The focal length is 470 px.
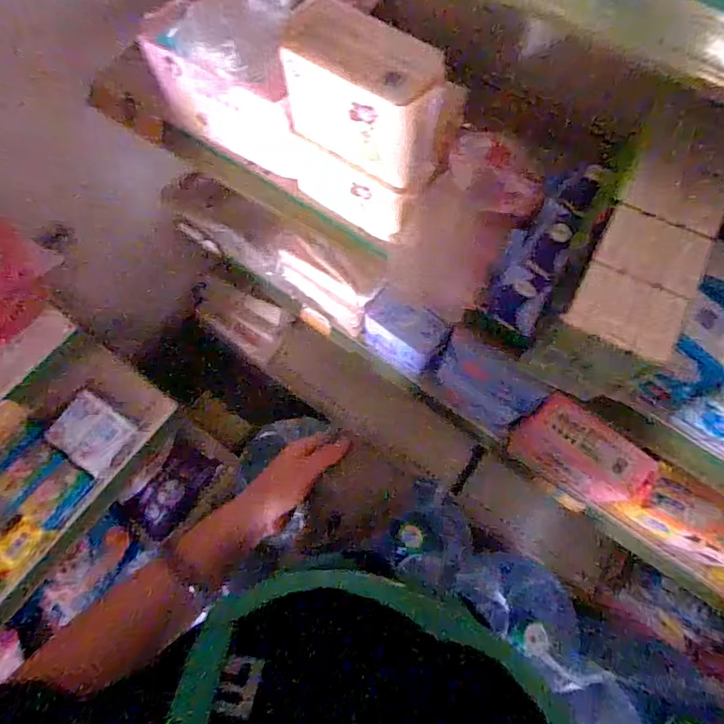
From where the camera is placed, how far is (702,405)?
52.6cm

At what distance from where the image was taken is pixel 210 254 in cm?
120.6

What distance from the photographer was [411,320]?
35.36 inches

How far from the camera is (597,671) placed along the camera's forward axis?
88.5 cm

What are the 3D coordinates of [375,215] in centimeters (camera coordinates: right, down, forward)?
(2.6, -27.4, 89.7)

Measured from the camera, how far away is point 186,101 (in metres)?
0.687

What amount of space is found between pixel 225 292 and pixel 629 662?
3.997 feet

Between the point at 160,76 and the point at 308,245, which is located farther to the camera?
the point at 308,245

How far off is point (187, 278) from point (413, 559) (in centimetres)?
86.2

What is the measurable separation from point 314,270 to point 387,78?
49.9 centimetres

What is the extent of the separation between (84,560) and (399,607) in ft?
2.434

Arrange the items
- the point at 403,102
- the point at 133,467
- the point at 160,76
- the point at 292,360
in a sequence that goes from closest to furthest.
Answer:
the point at 403,102 < the point at 160,76 < the point at 133,467 < the point at 292,360

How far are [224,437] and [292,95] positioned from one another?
1122 millimetres

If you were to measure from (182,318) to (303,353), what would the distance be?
1.208 feet

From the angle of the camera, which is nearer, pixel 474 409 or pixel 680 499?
pixel 680 499

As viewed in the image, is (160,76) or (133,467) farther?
(133,467)

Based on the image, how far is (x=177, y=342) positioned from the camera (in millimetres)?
1244

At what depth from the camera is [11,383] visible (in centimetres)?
62.1

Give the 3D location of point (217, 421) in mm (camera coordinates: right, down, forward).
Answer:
(-440, 183, 1440)

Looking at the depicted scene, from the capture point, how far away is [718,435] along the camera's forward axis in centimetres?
53.1

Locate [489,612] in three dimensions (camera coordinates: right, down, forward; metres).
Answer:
(0.253, 0.496, 0.929)

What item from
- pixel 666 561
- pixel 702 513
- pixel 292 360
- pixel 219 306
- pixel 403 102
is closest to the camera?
pixel 403 102

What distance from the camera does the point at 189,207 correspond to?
44.40 inches
